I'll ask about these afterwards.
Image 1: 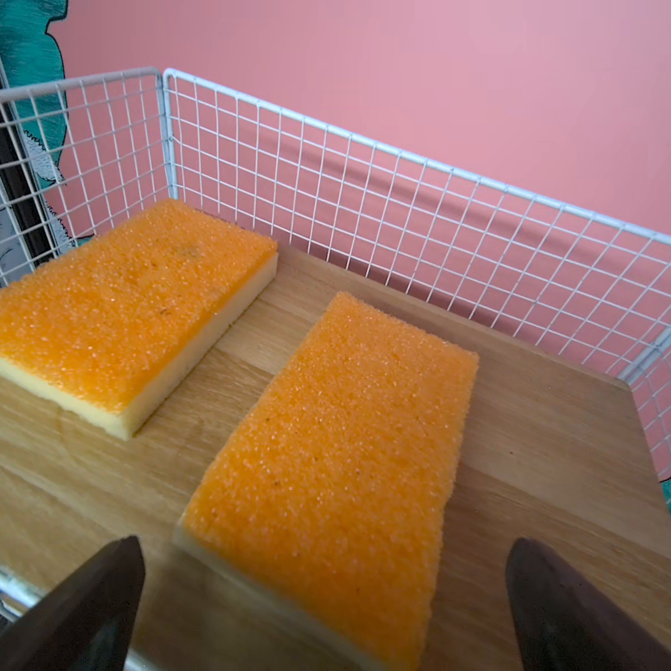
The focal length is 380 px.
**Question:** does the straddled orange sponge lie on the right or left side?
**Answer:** Left

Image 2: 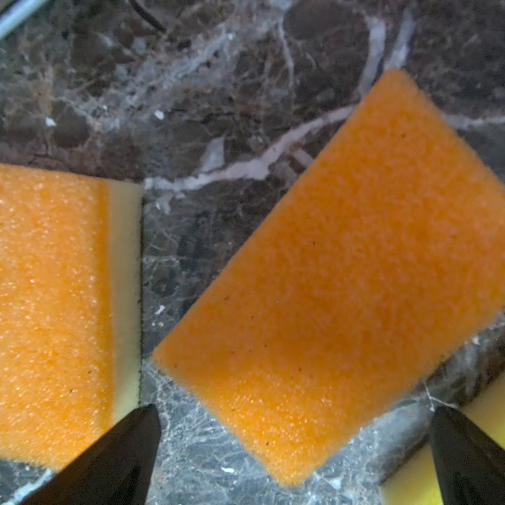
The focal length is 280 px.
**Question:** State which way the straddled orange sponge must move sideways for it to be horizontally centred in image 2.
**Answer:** Right

